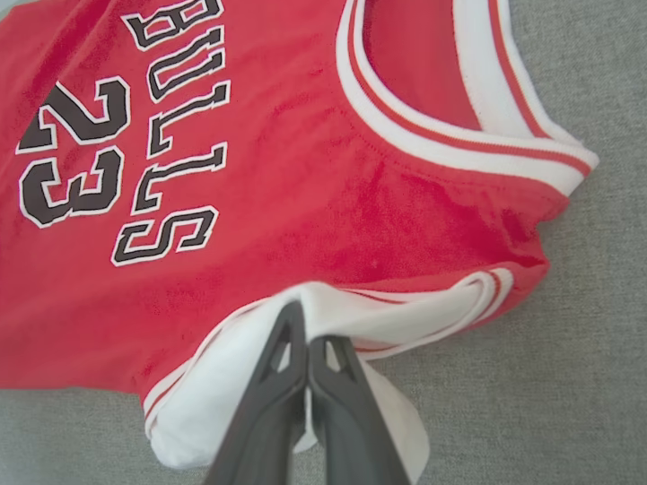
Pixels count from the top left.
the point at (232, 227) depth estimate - 20.4cm.
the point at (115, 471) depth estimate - 22.4cm.
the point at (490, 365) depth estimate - 15.3cm.
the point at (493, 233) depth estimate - 14.8cm.
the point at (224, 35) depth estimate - 22.5cm.
